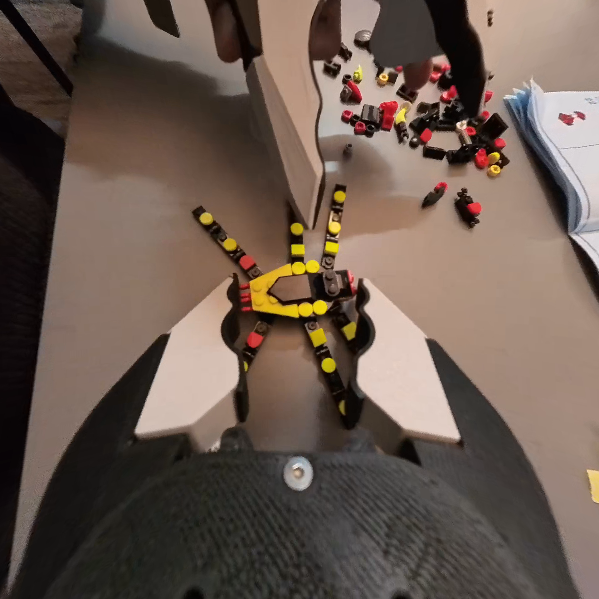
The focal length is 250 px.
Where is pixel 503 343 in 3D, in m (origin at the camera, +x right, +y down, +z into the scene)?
(0.130, 0.028, 0.161)

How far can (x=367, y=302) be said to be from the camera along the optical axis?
0.109 m

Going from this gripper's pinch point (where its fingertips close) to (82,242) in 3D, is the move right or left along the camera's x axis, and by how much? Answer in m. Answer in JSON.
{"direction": "left", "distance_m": 0.135}

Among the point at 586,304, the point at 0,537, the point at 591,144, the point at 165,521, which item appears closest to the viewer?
the point at 165,521

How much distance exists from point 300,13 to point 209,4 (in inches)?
2.34

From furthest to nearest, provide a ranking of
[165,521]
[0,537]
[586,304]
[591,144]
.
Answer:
[591,144] > [586,304] > [0,537] > [165,521]

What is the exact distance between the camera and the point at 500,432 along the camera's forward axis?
0.061 m

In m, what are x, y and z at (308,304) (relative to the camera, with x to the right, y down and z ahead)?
(0.005, 0.002, 0.136)

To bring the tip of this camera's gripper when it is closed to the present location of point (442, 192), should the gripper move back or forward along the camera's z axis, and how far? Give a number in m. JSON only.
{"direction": "forward", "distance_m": 0.026}

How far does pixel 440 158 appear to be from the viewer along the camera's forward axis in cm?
19.4

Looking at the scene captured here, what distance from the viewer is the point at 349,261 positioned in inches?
6.60

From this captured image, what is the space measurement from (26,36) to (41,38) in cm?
81.0

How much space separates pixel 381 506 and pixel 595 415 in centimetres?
19.9

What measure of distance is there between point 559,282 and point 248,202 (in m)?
0.223

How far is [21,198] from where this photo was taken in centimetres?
16.0

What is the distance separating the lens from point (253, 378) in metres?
0.144

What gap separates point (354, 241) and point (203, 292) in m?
0.105

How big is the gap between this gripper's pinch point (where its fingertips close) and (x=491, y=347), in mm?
130

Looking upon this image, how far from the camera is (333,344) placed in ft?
0.500

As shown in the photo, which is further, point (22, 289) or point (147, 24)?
point (147, 24)

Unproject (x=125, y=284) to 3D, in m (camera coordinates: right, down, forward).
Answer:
(-0.105, -0.009, 0.152)

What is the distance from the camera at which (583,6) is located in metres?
0.261

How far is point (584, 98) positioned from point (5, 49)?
1907mm

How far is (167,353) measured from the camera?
82 millimetres

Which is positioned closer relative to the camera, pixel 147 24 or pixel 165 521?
pixel 165 521

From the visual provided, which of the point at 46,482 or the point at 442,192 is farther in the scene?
the point at 442,192

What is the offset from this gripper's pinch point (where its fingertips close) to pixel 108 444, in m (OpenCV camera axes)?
(-0.044, 0.048, -0.095)
